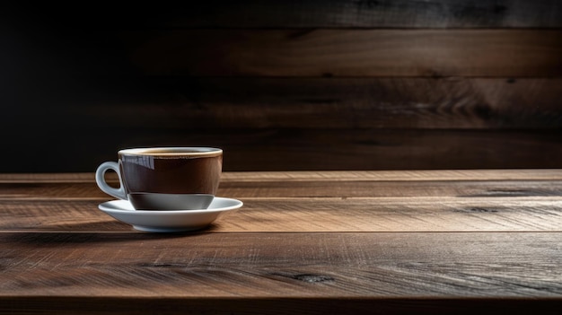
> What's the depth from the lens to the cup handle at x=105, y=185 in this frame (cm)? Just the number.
100.7
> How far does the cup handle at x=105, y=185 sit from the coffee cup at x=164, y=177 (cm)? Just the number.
9.2
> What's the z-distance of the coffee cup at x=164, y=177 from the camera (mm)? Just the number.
946
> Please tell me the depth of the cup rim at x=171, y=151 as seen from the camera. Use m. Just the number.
1.027
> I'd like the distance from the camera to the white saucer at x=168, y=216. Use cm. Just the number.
92.2
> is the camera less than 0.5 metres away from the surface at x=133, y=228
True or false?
False
